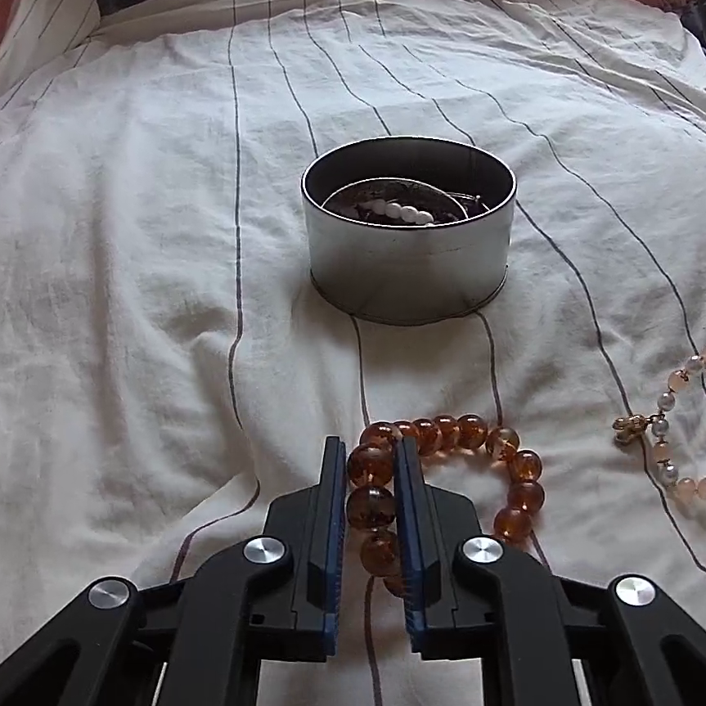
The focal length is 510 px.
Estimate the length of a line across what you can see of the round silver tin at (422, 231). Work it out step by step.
True span ≈ 8.7 cm
Opposite edges: (307, 231), (510, 231)
Apparent span = 510 - 307 = 203 px
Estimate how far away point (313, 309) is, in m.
0.205
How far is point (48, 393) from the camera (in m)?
0.162
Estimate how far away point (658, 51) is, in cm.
65.0
